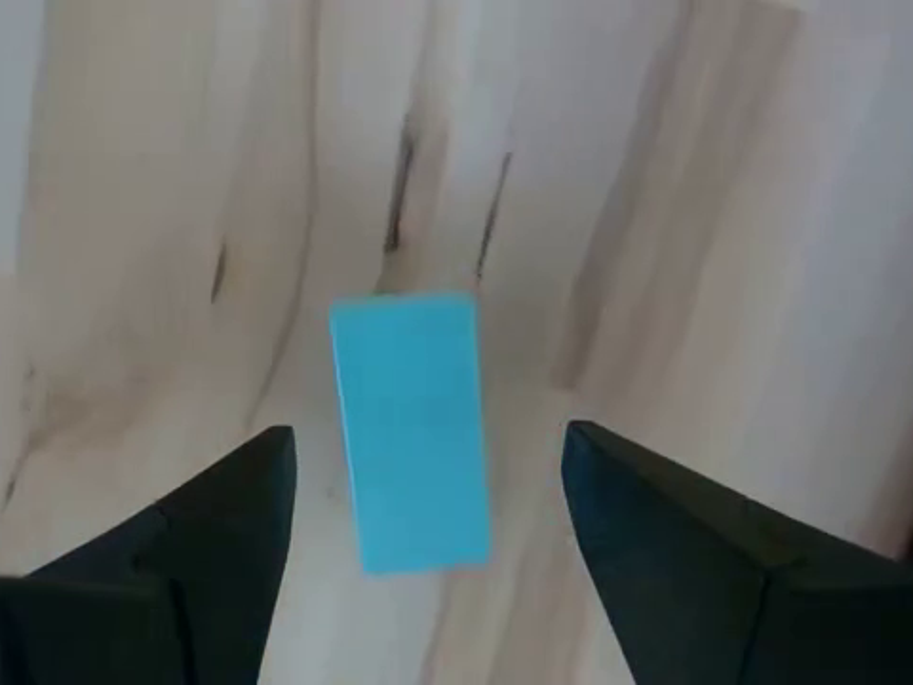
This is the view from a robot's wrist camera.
the light blue block width across ... 3.1 centimeters.
the worktop range from camera ... 14.1 centimeters.
longest side of the light blue block ... 6.4 centimeters.
